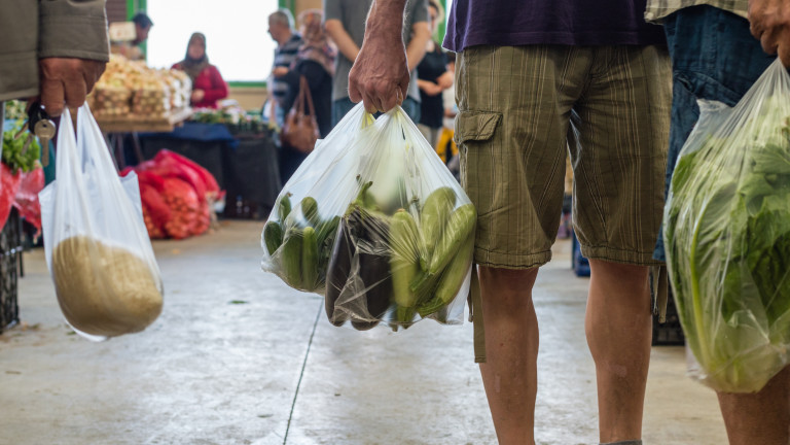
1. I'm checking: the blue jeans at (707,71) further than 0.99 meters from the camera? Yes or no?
Yes.
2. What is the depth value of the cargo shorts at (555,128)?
About 2.52 meters.
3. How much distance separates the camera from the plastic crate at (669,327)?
About 4.12 meters.
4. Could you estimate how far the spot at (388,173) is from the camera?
About 2.54 meters.
